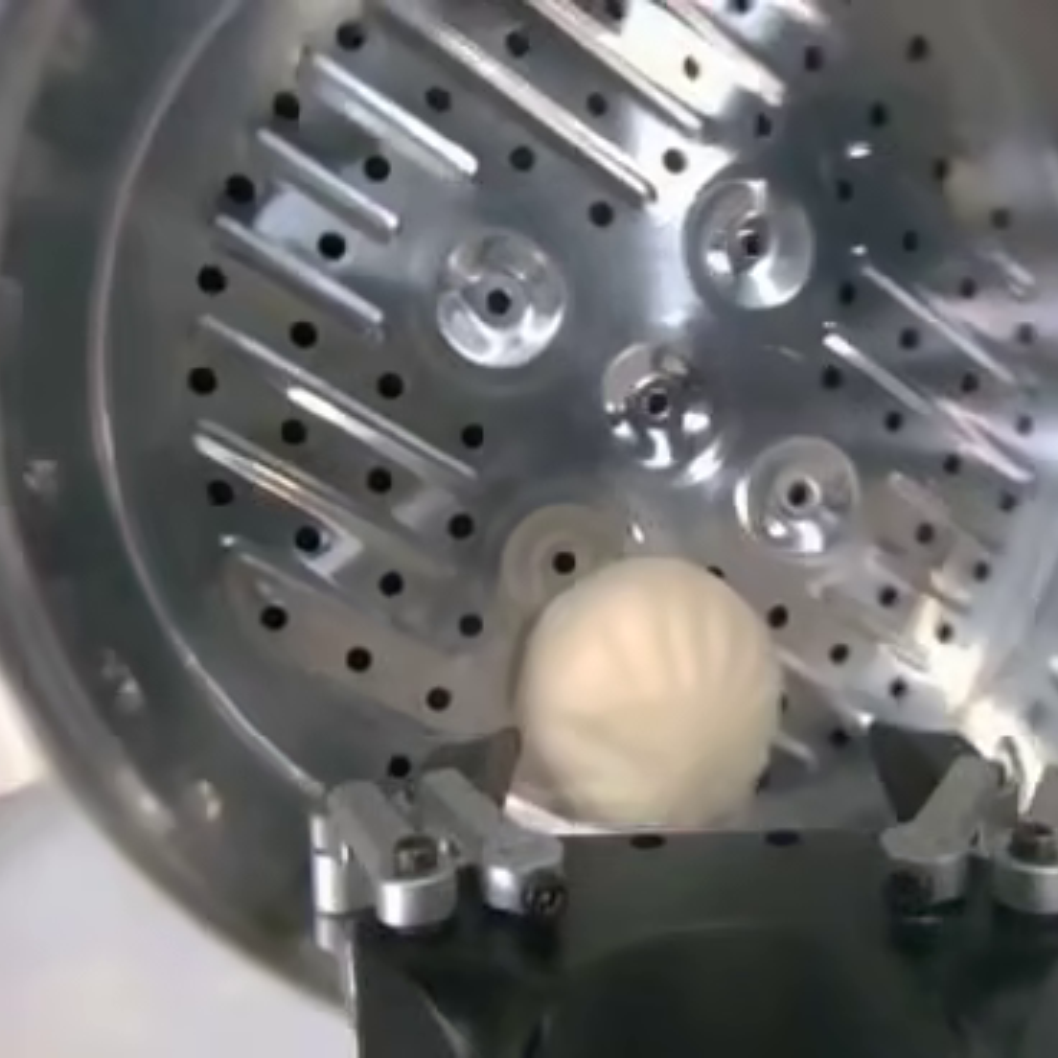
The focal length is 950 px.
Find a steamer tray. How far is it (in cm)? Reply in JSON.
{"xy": [613, 291], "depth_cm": 25.8}
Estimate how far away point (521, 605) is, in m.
0.266
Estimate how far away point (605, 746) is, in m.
0.242
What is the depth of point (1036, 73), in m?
0.263
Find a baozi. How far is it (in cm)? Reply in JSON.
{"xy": [645, 688], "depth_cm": 23.7}
